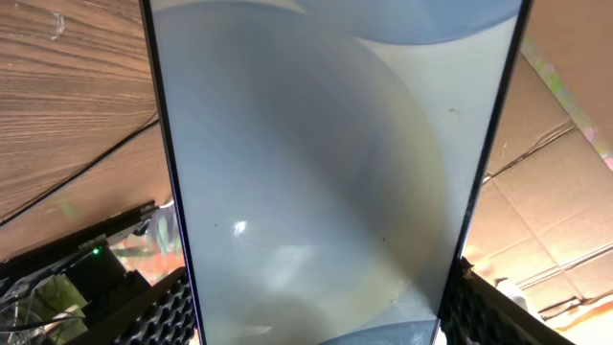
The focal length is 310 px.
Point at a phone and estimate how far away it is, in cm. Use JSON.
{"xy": [330, 99], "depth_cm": 6.9}
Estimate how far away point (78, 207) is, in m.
0.370
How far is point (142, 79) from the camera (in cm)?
24.2
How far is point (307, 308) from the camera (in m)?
0.091
